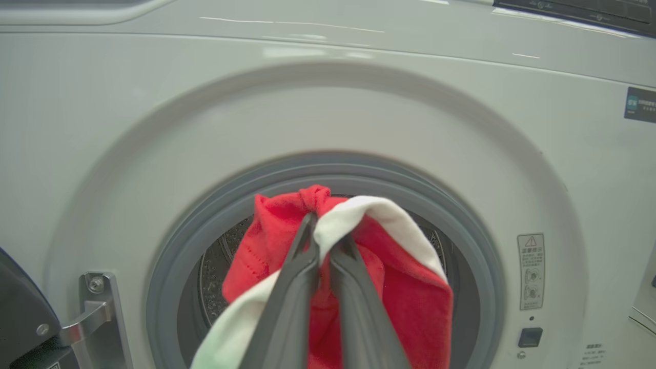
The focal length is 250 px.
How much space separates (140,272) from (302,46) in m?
0.193

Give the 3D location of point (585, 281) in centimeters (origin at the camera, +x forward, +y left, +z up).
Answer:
(18.9, -20.8, -7.9)

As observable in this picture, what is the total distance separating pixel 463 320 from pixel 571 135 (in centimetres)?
17.2

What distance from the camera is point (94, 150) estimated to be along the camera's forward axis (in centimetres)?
14.8

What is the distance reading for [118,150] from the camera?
0.153m

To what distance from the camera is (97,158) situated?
14.9 cm

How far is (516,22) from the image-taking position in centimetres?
15.3

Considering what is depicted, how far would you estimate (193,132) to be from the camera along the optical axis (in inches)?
6.37

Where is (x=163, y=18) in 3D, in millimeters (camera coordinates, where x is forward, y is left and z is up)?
(141, 97, 97)

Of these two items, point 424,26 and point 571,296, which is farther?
point 571,296

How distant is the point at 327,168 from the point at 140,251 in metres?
0.145

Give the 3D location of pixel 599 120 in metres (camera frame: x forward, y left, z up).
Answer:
(0.164, -0.191, 0.044)

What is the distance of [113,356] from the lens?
0.609ft

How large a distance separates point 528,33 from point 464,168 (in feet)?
0.319

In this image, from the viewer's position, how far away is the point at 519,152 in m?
0.172

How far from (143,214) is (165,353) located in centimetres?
11.5

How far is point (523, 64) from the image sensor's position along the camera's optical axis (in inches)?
6.25

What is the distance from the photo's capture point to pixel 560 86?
0.532 ft

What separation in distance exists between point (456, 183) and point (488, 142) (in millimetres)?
36
